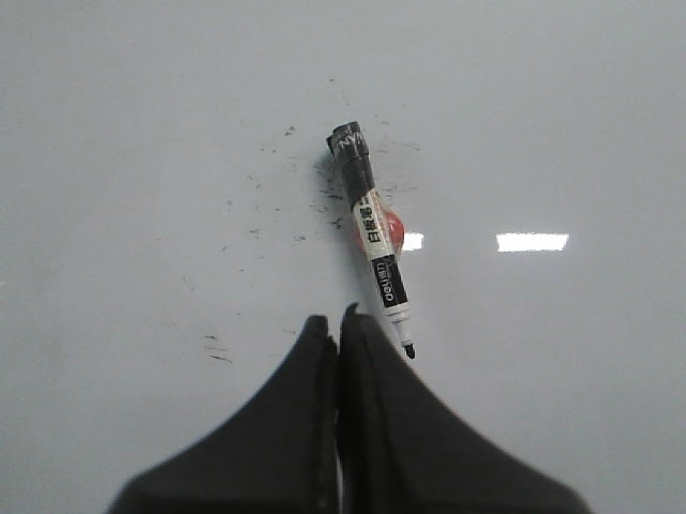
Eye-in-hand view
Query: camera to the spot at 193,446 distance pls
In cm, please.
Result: Roughly 6.8 centimetres from the viewpoint.
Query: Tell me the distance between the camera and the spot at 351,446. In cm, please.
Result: I'd say 9.4 centimetres.
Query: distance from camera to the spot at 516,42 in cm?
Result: I'd estimate 32.9 centimetres.
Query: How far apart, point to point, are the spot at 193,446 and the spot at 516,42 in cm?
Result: Estimated: 32.5 centimetres.
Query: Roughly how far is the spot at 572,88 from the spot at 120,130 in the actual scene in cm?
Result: ~28.2 centimetres
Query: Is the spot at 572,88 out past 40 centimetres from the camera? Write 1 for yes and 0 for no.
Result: 0
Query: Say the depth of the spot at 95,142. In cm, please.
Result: I'd estimate 33.2 centimetres.
